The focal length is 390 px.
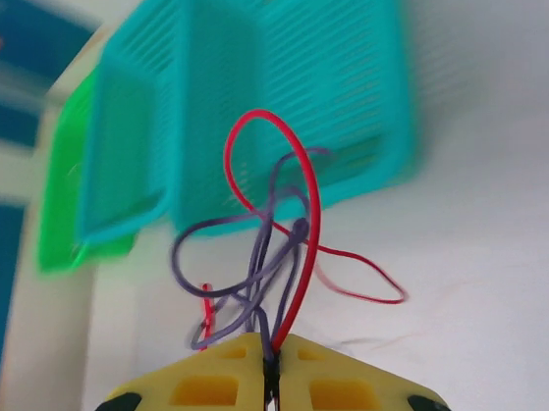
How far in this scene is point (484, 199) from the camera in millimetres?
286

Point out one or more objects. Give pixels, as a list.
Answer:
- red wire (315,225)

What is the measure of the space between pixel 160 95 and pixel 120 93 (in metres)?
0.069

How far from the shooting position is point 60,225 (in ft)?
2.517

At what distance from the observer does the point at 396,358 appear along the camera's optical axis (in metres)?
0.308

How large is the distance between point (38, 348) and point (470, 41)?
0.833 m

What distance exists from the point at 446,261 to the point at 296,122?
225mm

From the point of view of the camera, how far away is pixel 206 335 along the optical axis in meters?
0.479

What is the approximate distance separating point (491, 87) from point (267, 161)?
238 mm

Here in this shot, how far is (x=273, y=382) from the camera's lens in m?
0.074

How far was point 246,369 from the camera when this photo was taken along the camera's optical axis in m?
0.071

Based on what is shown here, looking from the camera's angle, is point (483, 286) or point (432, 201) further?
point (432, 201)

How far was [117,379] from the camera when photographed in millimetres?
625

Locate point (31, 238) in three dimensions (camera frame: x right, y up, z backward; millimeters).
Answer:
(-480, -66, -749)

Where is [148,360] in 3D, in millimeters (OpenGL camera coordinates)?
(-189, -233, -568)

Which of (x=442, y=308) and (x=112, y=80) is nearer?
(x=442, y=308)

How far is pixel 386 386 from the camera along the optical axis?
6.5cm

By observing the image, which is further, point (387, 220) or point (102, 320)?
point (102, 320)
